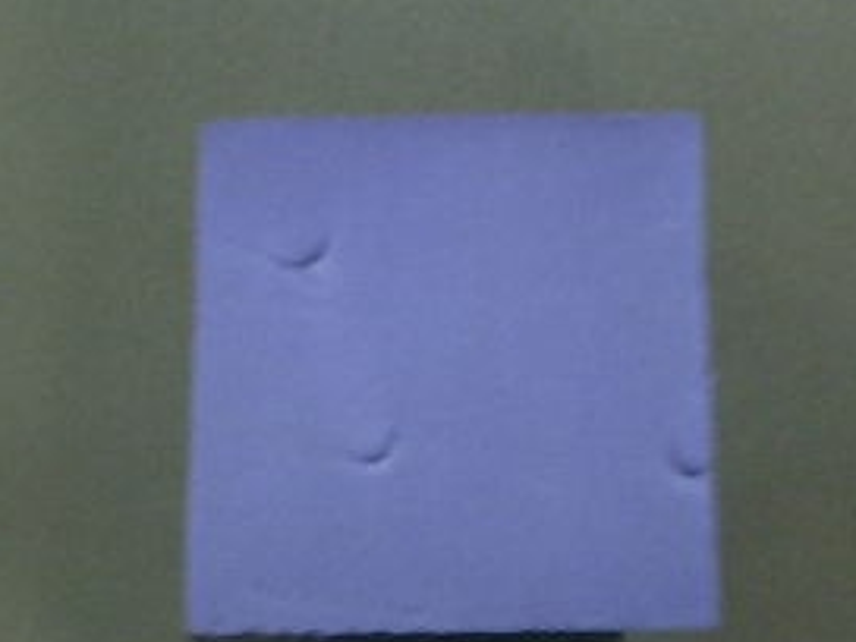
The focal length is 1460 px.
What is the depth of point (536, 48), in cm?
24.3
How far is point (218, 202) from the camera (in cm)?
17.6
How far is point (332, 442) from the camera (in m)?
0.171
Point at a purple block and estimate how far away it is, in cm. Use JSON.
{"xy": [454, 420], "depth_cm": 17.1}
